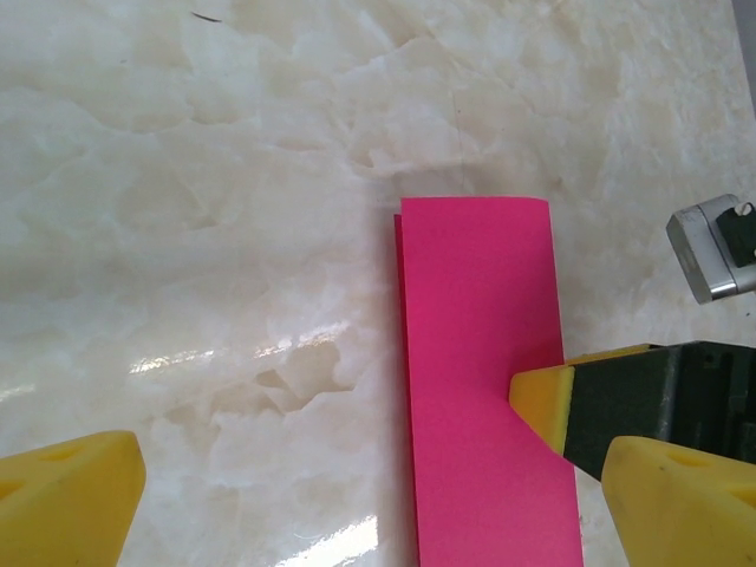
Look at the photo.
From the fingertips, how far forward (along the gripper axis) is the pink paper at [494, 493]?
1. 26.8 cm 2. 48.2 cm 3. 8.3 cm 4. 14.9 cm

3. 8.3 cm

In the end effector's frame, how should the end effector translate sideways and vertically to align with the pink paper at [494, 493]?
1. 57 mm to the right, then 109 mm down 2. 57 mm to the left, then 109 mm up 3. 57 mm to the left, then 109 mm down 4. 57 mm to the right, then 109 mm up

1. 57 mm to the right, then 109 mm down

